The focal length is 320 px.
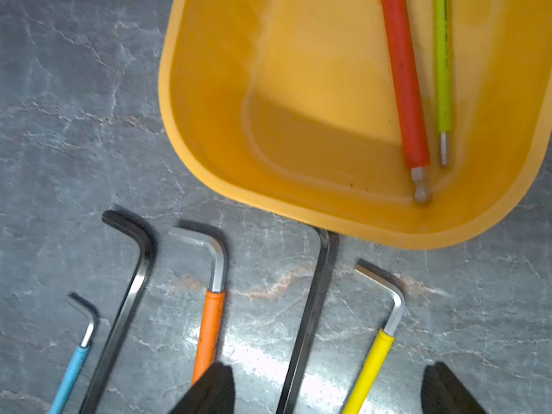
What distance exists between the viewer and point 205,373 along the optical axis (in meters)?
0.090

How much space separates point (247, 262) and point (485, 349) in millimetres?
151

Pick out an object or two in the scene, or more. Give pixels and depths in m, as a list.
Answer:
- yellow key (364, 378): 0.184 m
- long black key (299, 343): 0.198 m

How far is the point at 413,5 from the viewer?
18.0cm

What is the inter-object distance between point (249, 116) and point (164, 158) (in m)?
0.066

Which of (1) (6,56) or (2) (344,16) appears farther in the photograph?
(1) (6,56)

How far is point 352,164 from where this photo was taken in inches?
7.50

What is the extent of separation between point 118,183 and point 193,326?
10.3 centimetres

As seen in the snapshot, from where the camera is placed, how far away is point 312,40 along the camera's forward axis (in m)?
0.196

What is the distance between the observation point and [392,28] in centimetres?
17.4

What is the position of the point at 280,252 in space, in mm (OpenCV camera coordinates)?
(5, 27, 206)

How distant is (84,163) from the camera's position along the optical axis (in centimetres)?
24.2

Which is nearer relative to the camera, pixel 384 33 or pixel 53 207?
pixel 384 33

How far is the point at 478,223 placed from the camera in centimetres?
11.6

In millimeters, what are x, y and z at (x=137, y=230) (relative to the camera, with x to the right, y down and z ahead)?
(-87, 14, 222)

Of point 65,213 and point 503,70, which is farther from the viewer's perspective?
point 65,213

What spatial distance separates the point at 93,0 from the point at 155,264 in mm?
174

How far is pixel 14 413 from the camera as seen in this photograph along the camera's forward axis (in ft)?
0.844
